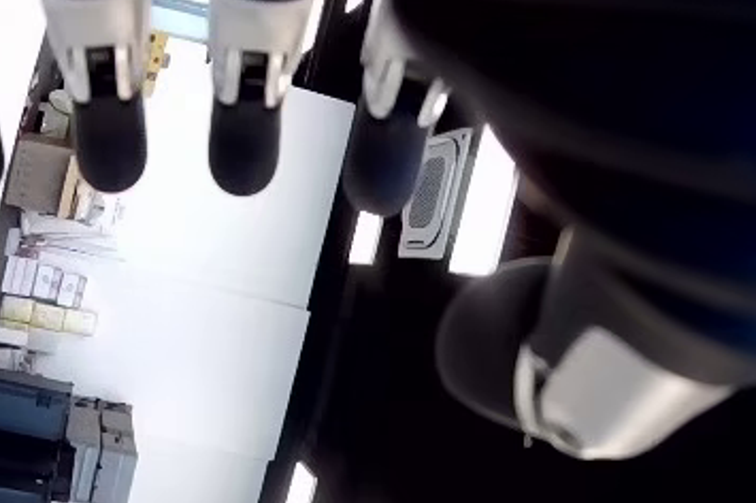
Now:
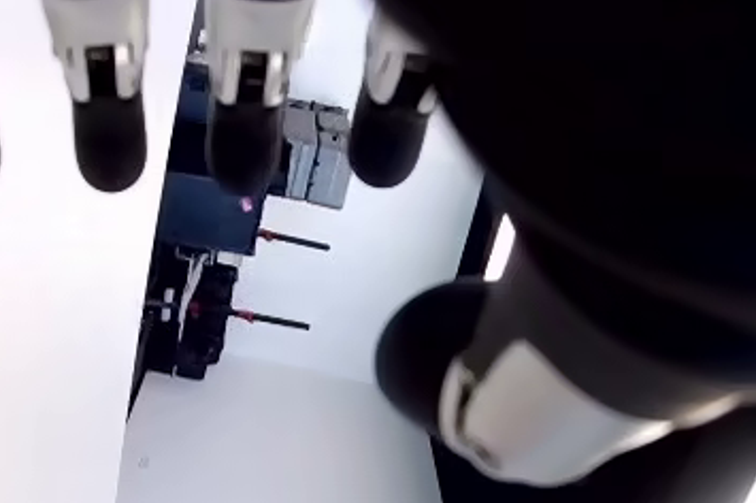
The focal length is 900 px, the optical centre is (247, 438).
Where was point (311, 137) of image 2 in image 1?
[94, 439]
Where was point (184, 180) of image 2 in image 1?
out of view
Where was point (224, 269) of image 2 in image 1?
out of view
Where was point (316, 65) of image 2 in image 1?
[101, 360]
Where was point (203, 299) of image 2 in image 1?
out of view
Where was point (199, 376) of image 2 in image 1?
out of view
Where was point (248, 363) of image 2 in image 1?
out of view
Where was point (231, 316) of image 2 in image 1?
out of view
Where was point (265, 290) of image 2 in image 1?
out of view
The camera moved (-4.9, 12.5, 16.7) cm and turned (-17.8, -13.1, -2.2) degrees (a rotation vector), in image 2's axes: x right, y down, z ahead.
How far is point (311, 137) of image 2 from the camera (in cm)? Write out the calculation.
In image 1: (94, 439)
Lens distortion: too large to triangulate
Estimated depth ≈ 578.8 cm
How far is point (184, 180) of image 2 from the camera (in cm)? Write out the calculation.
In image 1: out of view, so can't triangulate
Estimated depth ≈ 484.0 cm
